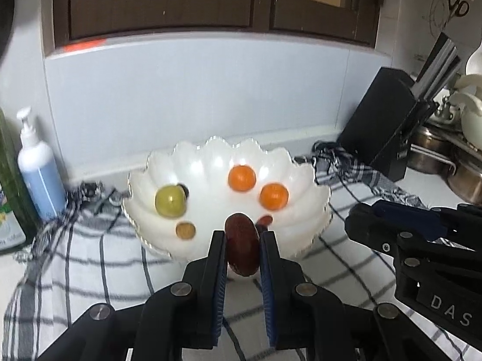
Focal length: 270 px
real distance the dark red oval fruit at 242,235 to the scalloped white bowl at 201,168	34.9cm.
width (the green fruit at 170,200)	4.5cm.
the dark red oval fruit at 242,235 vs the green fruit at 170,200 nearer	The dark red oval fruit.
